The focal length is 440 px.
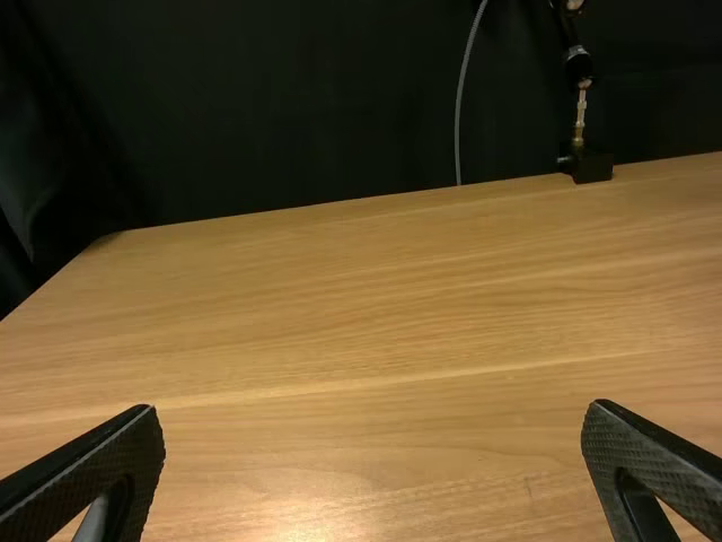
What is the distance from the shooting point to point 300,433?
281 mm

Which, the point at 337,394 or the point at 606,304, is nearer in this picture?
the point at 337,394

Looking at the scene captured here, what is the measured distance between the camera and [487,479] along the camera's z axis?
236mm

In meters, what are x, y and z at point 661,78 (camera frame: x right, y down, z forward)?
(0.413, -0.265, 0.607)

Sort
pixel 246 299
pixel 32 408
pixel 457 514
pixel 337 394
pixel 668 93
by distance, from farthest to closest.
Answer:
1. pixel 668 93
2. pixel 246 299
3. pixel 32 408
4. pixel 337 394
5. pixel 457 514

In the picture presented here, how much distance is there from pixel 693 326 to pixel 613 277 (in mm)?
76

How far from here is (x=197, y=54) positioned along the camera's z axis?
0.59 metres

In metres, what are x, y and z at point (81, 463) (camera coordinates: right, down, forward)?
(-0.041, 0.028, 0.064)

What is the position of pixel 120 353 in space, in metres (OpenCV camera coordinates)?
(-0.213, 0.074, 0.381)

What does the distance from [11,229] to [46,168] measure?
0.12 metres

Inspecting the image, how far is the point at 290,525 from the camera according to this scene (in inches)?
9.04

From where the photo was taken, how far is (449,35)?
0.59 metres

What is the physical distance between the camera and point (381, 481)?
244 mm

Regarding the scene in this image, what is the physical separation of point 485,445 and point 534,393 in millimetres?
52

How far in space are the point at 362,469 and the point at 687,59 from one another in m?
0.69

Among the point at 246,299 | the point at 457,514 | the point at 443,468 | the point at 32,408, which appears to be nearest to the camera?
the point at 457,514

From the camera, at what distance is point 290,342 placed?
362mm

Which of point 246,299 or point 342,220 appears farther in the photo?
point 342,220

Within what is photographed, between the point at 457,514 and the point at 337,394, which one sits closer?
the point at 457,514

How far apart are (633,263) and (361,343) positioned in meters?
0.25

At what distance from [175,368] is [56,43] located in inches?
20.14

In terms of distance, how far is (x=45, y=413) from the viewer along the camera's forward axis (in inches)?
12.96

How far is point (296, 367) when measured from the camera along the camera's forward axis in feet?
1.10
